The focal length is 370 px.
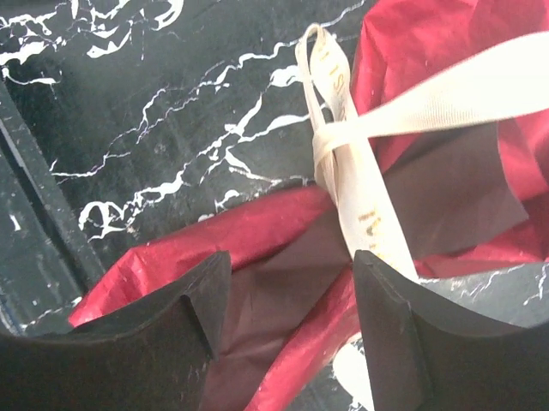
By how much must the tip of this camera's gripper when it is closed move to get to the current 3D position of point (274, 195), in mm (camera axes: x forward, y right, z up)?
(65, -1, 25)

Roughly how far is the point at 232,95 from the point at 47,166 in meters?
0.149

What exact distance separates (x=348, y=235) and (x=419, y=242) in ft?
0.103

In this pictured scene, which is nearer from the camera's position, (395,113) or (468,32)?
(395,113)

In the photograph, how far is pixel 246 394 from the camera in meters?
0.180

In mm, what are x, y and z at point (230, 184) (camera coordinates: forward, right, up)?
(255, -29, 14)

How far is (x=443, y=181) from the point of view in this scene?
14.4 centimetres

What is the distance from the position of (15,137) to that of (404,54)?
0.277m

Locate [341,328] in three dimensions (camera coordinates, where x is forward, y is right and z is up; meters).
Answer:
(0.187, 0.035, -0.063)

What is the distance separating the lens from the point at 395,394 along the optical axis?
0.086m

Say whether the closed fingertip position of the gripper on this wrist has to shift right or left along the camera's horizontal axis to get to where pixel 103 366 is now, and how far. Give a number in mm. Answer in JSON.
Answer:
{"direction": "left", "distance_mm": 25}

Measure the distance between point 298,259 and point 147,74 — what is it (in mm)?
170

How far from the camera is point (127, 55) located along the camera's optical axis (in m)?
0.258

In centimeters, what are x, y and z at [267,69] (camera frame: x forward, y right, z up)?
(24.1, -0.4, 8.8)

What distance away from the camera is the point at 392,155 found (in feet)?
0.593

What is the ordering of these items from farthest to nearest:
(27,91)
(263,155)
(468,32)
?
(27,91), (263,155), (468,32)

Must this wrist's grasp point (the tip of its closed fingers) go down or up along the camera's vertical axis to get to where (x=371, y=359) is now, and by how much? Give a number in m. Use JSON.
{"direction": "down", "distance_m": 0.028}

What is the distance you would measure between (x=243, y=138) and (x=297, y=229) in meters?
0.085

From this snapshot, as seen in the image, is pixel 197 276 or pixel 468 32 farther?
pixel 468 32

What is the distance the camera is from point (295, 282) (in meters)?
0.177

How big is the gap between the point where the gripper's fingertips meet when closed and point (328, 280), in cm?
3.9

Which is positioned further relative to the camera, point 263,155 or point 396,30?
point 263,155

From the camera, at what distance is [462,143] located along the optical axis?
14.0 centimetres

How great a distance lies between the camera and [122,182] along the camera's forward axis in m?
0.271

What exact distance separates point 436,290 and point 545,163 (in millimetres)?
107

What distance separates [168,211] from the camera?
0.873ft

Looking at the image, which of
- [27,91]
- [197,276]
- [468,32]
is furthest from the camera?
[27,91]
